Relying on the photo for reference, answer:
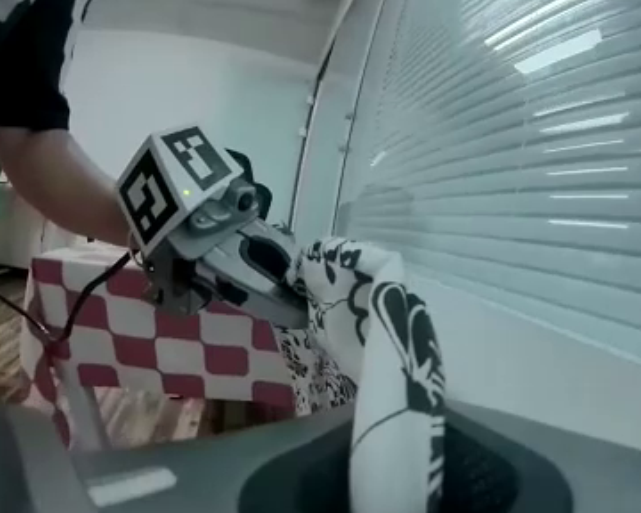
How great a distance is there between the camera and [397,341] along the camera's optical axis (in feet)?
0.263

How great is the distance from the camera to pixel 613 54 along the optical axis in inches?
3.55

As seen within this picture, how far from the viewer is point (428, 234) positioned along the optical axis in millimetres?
314

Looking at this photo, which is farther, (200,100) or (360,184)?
(200,100)

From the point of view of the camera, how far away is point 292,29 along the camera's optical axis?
2541mm

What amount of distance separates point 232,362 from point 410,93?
59.2 cm

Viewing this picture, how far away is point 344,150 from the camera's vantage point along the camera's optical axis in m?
0.705

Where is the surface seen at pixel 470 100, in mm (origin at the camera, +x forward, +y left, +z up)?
(253, -160, 187)

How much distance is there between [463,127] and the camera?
26.2 cm

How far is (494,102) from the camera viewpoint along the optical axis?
0.216 m

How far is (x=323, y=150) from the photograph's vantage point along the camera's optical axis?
1041 millimetres

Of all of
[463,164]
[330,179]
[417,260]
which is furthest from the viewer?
[330,179]

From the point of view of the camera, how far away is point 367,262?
10.9cm

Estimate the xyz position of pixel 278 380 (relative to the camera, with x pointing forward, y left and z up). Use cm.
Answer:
(53.8, 9.5, -24.8)

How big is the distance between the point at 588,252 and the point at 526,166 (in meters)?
0.096

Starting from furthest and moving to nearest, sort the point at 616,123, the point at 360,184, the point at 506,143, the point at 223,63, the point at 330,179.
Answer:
the point at 223,63, the point at 330,179, the point at 360,184, the point at 506,143, the point at 616,123

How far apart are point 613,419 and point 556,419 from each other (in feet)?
0.084

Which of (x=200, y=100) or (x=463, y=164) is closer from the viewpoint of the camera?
(x=463, y=164)

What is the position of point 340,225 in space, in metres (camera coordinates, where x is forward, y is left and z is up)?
(0.677, -0.049, 0.078)

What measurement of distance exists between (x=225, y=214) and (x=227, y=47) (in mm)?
3231

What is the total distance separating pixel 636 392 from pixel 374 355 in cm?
9.7

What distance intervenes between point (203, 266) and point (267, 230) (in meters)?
0.080
